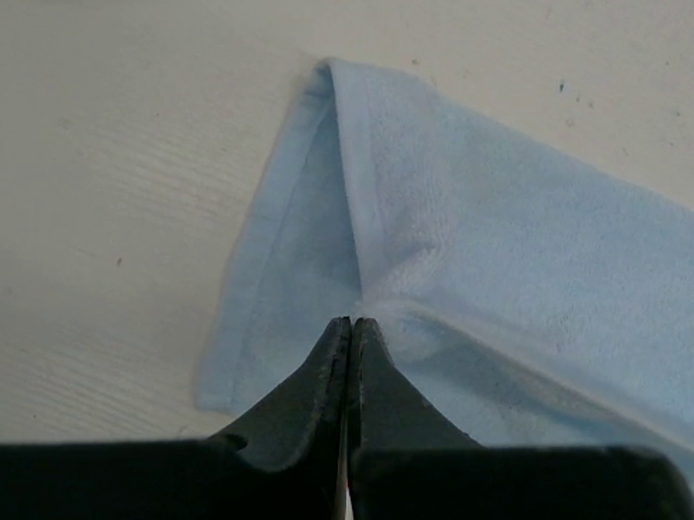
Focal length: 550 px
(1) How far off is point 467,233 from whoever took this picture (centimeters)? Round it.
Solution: About 25 cm from the camera.
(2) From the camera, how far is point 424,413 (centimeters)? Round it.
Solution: It's about 9 cm away.
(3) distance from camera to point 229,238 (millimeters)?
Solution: Point 229,238 sits about 239 mm away.
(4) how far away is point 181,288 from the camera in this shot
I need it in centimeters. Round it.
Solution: 23 cm or so.
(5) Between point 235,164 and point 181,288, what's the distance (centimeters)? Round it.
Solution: 6 cm or so.
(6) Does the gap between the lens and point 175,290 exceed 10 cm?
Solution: yes
